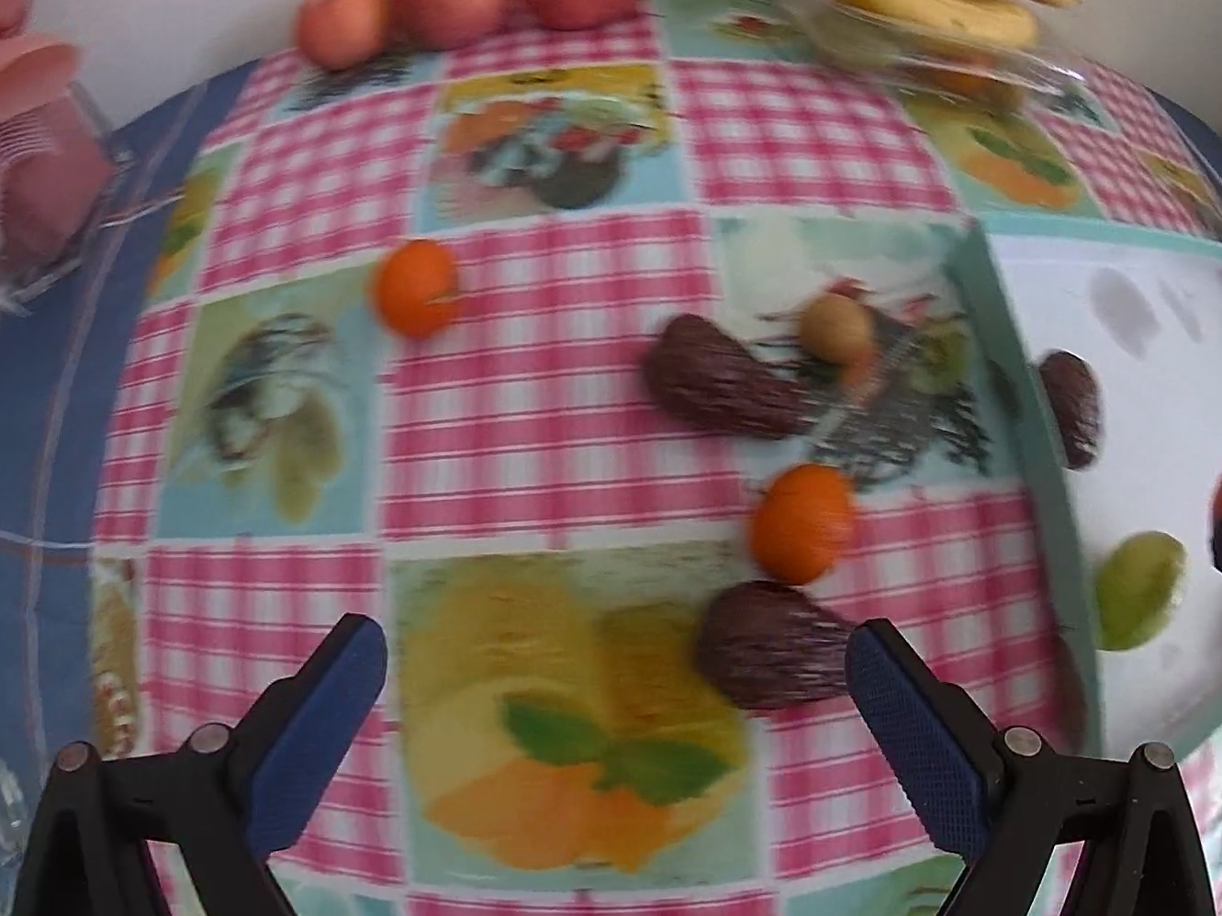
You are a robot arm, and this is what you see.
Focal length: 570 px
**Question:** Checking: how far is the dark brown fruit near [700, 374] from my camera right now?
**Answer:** Somewhere near 16 cm.

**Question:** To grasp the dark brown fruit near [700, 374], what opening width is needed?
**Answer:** I'd put it at 3 cm.

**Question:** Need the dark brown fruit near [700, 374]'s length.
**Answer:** Estimated 5 cm.

